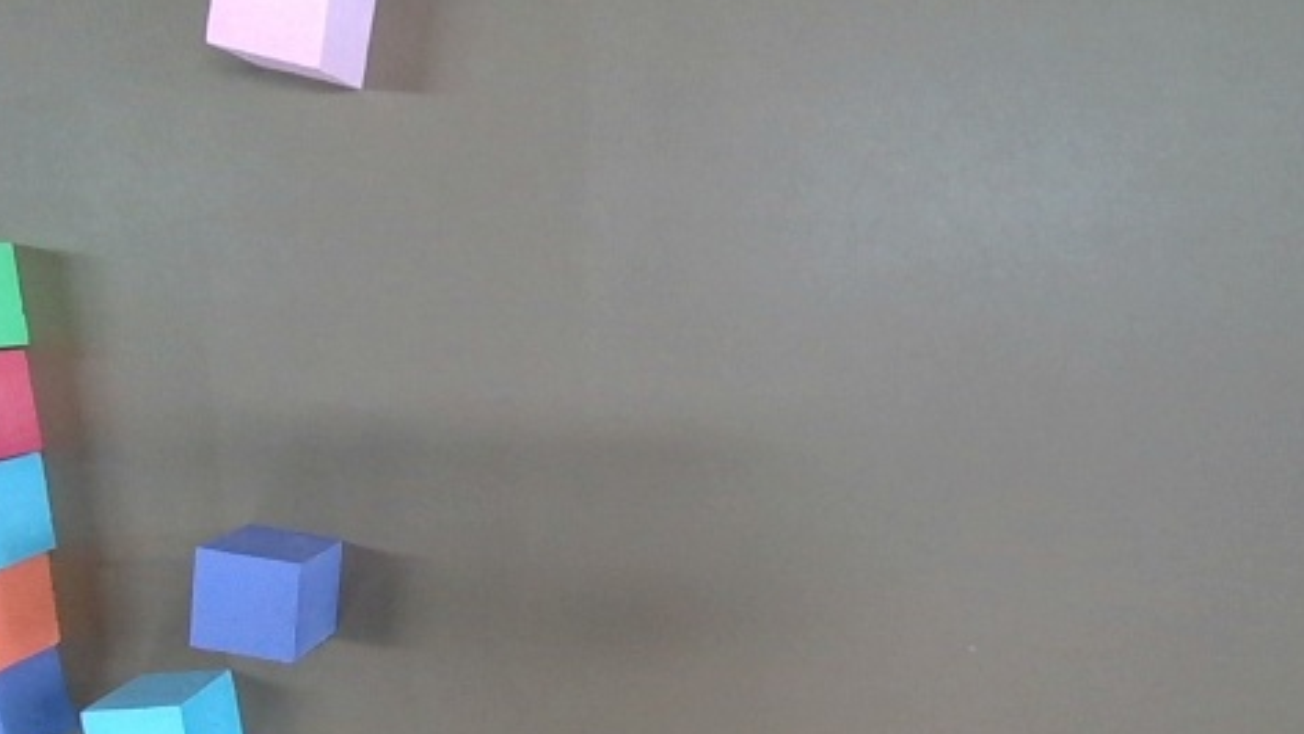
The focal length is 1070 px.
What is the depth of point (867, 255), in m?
0.613
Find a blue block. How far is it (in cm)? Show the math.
Pixel: (266, 583)
Opposite edges: (256, 654), (275, 532)
Span in pixels = sqrt((275 - 256)**2 + (654 - 532)**2) = 123 px
Physical span ~ 7.3 cm
Distance = focal length * physical span / span in pixels = 1070 * 7.3 / 123 = 63.5 cm
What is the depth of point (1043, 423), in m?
0.630
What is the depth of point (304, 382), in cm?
63.5
